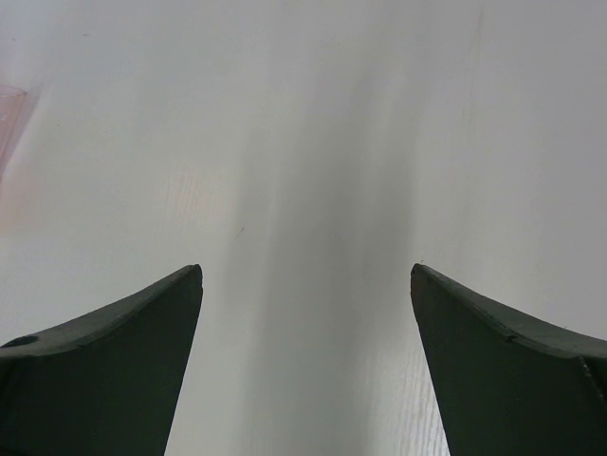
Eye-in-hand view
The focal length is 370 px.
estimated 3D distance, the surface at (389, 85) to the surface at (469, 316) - 28 cm
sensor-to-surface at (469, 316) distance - 10 cm
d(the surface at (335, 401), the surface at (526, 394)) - 24 cm
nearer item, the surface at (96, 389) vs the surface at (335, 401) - the surface at (96, 389)
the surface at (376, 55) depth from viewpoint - 34 cm
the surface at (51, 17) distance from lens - 44 cm
